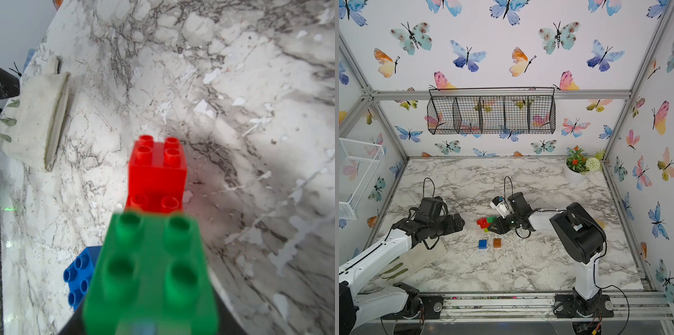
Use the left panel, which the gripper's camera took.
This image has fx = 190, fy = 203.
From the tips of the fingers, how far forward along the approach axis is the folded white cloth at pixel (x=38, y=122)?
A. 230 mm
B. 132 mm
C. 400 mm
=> A.
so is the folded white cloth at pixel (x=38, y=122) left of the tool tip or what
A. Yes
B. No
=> A.
